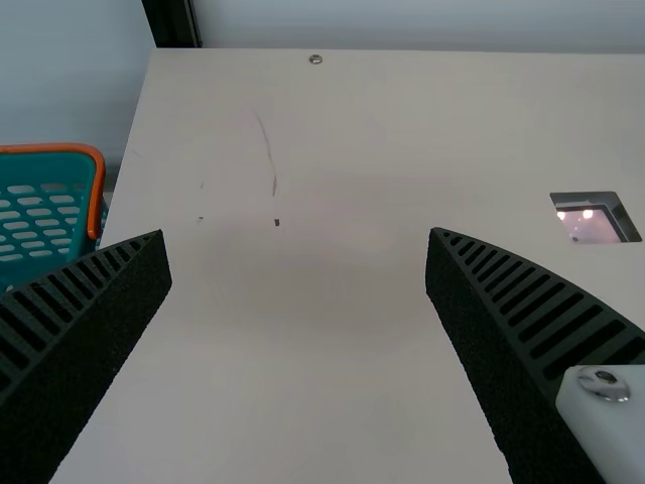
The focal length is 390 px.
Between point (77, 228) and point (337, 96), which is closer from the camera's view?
point (77, 228)

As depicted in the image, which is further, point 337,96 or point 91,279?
point 337,96

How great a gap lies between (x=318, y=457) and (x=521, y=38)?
0.507 metres

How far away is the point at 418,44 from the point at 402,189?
246 mm

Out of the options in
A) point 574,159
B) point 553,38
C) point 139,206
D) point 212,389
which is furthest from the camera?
point 553,38

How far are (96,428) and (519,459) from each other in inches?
9.15

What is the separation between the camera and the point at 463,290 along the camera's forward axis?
10.1 cm

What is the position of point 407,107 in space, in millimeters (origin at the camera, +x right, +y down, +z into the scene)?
(82, -124, 380)

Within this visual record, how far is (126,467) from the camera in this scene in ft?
0.700

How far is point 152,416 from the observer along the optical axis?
0.227 meters

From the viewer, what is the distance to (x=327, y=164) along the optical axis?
0.335 meters

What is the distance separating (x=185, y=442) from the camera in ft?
0.726

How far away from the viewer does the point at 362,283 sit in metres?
0.279

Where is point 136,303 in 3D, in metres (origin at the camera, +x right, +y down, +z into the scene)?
(-0.053, 0.019, 0.111)

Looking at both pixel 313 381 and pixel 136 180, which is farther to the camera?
pixel 136 180

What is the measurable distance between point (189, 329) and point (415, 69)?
33.9cm

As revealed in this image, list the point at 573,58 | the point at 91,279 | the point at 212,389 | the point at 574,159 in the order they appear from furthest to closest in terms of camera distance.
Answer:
the point at 573,58 → the point at 574,159 → the point at 212,389 → the point at 91,279

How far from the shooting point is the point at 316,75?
1.307 ft

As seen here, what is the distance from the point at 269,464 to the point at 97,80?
489 mm

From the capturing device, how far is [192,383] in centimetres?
23.8

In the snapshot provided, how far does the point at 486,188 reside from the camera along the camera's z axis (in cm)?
33.3

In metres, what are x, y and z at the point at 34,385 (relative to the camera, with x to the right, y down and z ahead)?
(-0.053, 0.027, 0.071)

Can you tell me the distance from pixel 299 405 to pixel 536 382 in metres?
0.189
